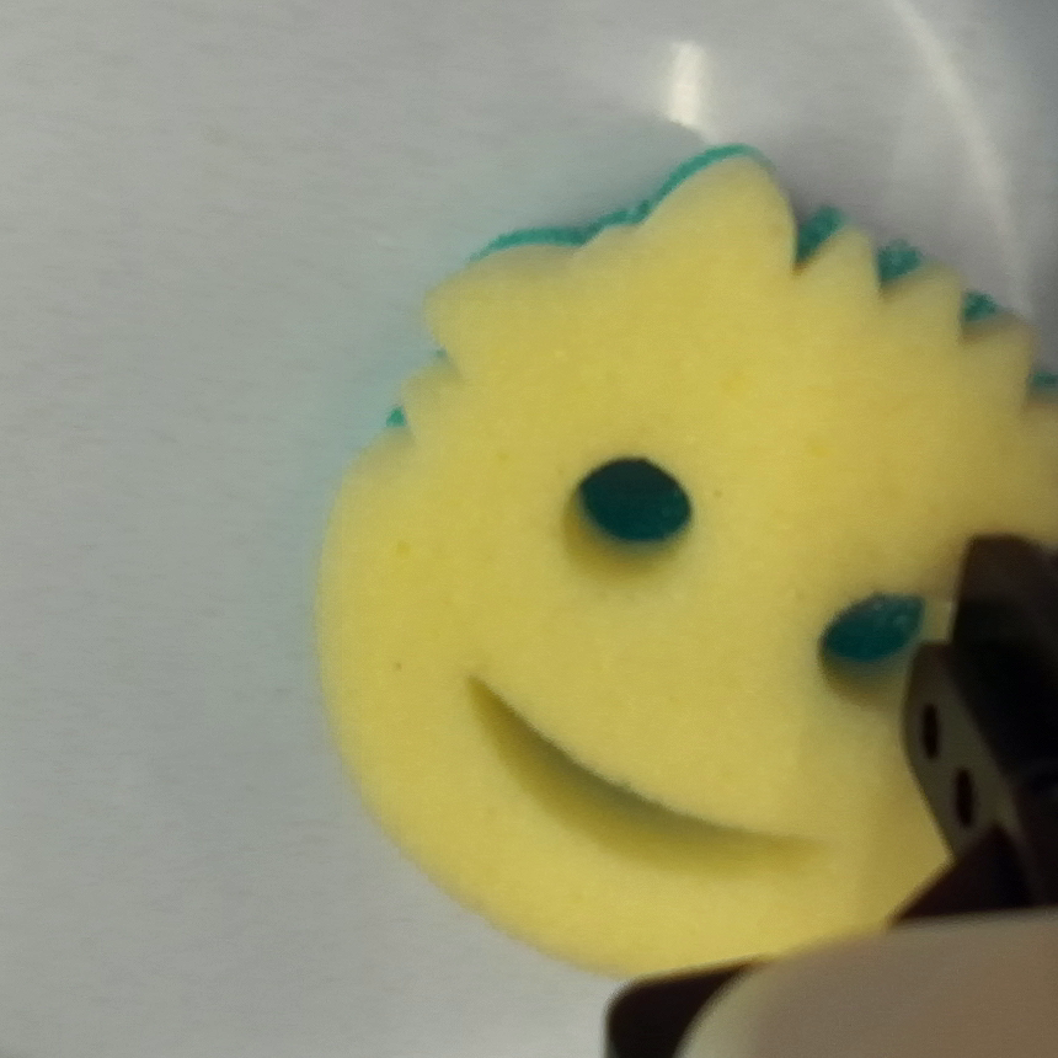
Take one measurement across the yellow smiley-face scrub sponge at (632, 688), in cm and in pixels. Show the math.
Real span: about 9.6 cm
Edges: (511, 936), (858, 231)
Span in the image = sqrt((858 - 511)^2 + (936 - 231)^2) = 786 px
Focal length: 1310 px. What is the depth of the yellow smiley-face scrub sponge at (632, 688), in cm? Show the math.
Distance from the camera = focal length * real span / span in the image = 1310 * 9.6 / 786 = 16.0 cm
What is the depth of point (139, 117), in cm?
16.5
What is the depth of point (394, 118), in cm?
16.9
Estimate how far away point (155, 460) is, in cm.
18.5
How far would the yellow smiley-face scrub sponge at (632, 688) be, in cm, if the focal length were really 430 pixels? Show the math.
Distance from the camera = focal length * real span / span in the image = 430 * 9.6 / 786 = 5.3 cm
